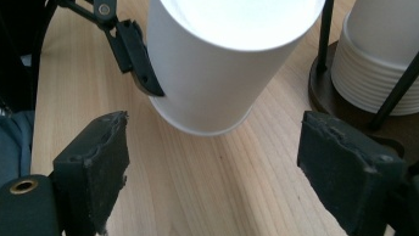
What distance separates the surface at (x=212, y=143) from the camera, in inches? Somewhere near 8.9 in.
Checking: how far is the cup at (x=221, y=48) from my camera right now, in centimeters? About 8.8 cm from the camera.
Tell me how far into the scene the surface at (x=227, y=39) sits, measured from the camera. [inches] Somewhere near 3.5 in.
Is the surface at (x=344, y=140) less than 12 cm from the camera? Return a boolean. True
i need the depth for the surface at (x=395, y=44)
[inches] Looks like 6.1 in.
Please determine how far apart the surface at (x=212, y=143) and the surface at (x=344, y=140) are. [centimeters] I get 15.5 cm.
